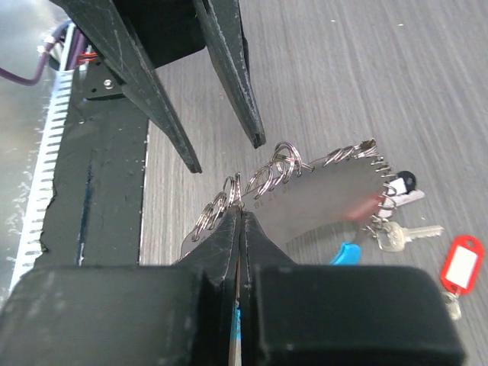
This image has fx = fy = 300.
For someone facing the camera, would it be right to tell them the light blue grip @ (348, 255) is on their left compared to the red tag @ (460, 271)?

No

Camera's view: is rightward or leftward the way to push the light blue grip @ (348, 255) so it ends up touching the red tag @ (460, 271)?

Rightward

